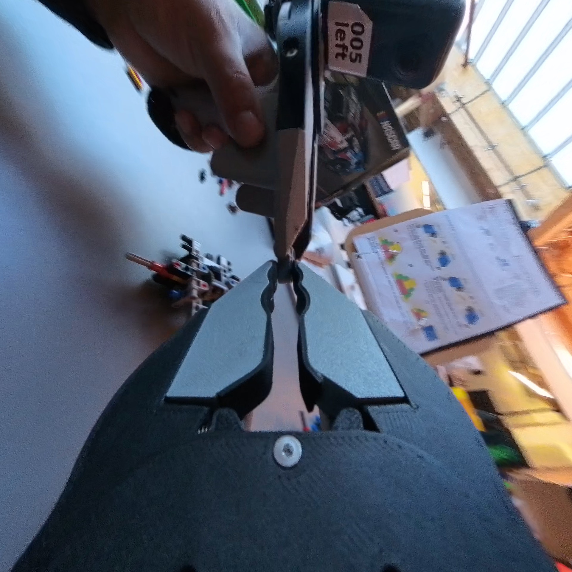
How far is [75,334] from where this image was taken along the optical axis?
13.0cm

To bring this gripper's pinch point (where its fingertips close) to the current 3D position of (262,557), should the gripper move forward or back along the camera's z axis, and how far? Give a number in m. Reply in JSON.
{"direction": "back", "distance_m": 0.115}

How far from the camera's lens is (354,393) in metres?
0.065

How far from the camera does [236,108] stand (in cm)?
13.5

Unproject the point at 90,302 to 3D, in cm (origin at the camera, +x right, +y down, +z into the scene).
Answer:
(-11.5, 1.0, 14.1)

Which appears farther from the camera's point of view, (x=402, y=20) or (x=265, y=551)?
(x=402, y=20)

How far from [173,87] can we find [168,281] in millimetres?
134

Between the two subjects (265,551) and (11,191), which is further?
(11,191)

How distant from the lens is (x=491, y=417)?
2132 millimetres

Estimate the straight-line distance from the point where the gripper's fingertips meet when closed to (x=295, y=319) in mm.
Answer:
199

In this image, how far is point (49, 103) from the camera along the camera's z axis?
0.541 feet

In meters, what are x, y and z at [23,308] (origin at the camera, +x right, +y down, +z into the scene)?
(-0.128, 0.011, 0.117)

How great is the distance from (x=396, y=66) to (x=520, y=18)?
769.1 cm

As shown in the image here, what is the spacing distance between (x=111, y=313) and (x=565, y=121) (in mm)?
7723

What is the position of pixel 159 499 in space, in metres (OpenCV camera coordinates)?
(-0.023, 0.038, 0.043)

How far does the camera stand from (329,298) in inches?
4.00

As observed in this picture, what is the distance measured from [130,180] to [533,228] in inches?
266.83

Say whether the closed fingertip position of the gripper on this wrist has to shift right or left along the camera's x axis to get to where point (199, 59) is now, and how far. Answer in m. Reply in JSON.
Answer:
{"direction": "left", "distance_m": 0.050}

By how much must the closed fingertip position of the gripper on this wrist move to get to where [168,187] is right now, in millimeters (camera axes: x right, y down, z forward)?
(-112, -81, 78)

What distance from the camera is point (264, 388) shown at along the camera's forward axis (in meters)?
0.077

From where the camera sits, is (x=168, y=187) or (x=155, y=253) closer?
(x=155, y=253)

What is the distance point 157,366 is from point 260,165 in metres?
0.114

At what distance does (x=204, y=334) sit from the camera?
0.273 ft

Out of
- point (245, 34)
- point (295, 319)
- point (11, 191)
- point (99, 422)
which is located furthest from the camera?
point (295, 319)

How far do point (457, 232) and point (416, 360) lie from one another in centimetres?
61.9

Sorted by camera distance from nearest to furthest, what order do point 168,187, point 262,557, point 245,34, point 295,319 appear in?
point 262,557 < point 245,34 < point 168,187 < point 295,319

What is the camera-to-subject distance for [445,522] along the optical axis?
0.134ft
